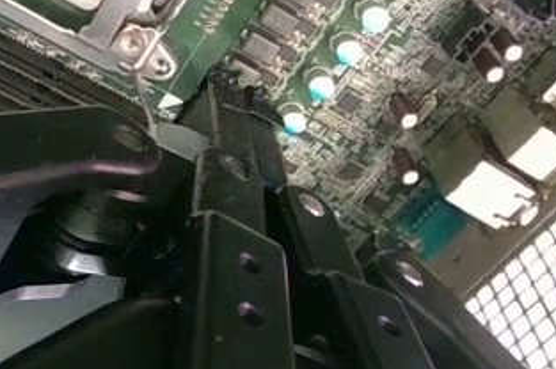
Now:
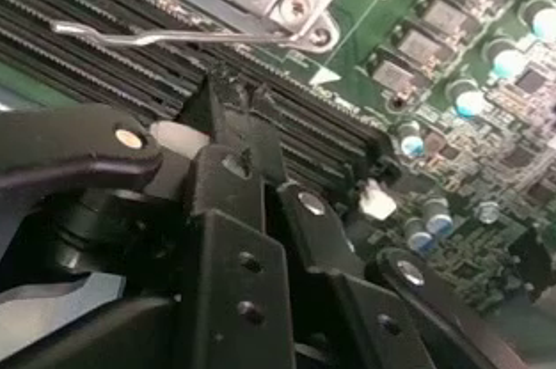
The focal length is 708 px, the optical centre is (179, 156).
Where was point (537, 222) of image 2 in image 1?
[377, 229]
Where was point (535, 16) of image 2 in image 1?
[338, 47]
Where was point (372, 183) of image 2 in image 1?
hidden
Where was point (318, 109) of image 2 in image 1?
hidden
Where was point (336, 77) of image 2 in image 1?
[180, 101]
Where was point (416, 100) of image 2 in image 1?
hidden
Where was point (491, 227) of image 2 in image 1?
hidden
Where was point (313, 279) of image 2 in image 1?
on the gripper
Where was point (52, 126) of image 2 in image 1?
on the gripper
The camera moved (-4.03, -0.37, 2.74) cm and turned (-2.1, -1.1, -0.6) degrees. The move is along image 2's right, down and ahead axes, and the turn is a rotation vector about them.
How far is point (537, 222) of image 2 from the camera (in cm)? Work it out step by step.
Match in image 1: (377, 229)
Lens distortion: small
Without the rotation = (377, 229) rotated by (2.1, 1.1, 0.6) degrees = (390, 205)
Disparity in x = 390 − 537 = -147 px
Pixels from centre = 390 − 179 = 211 px
Depth = (focal length × move right − pixels from centre × move ahead) ÷ disparity = (708 × (-4.03) − 211 × 2.74) ÷ (-147) = (-2853.24 − 578.14) ÷ (-147) = -3431.38 ÷ (-147) = 23.3 cm
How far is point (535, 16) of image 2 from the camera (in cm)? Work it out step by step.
Match in image 1: (338, 47)
Lens distortion: small
Without the rotation = (338, 47) rotated by (2.1, 1.1, 0.6) degrees = (355, 21)
Disparity in x = 355 − 535 = -180 px
Pixels from centre = 355 − 179 = 176 px
Depth = (focal length × move right − pixels from centre × move ahead) ÷ disparity = (708 × (-4.03) − 176 × 2.74) ÷ (-180) = (-2853.24 − 482.24) ÷ (-180) = -3335.48 ÷ (-180) = 18.5 cm
